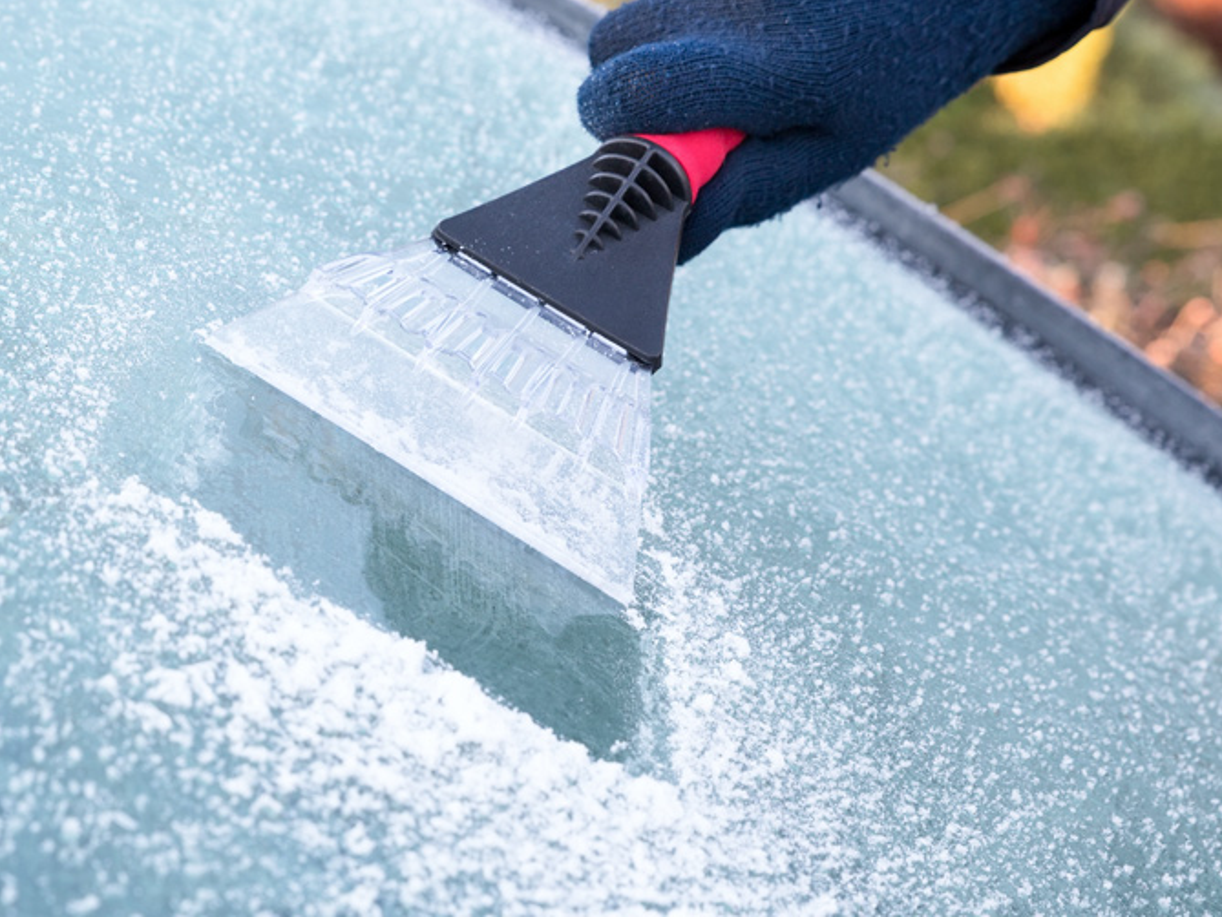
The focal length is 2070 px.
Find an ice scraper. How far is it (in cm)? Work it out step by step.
Pixel: (508, 346)
Opposite edges: (351, 433), (742, 137)
Apparent size = √((742 − 351)² + (433 − 137)²) = 490 px
Physical size ≈ 10.3 cm
Depth = focal length × physical size ÷ apparent size = 2070 × 10.3 ÷ 490 = 43.5 cm
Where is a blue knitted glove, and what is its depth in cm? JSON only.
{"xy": [839, 13], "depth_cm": 48.5}
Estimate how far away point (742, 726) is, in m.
0.396
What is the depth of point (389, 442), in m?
0.415
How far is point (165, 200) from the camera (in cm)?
46.0
